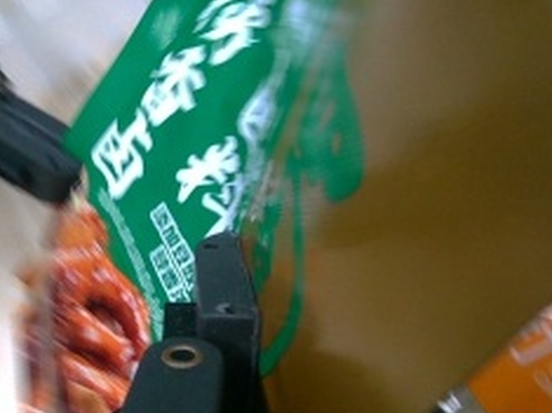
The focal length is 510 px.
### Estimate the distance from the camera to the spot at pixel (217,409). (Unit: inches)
Around 2.3 inches.

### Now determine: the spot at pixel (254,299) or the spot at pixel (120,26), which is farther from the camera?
The spot at pixel (120,26).

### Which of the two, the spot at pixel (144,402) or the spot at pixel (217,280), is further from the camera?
The spot at pixel (217,280).

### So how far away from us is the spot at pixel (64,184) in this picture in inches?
Around 6.6 inches.

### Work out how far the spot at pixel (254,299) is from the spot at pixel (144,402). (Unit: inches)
Around 1.2 inches.

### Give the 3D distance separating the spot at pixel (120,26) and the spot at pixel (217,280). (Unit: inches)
Around 10.4 inches.

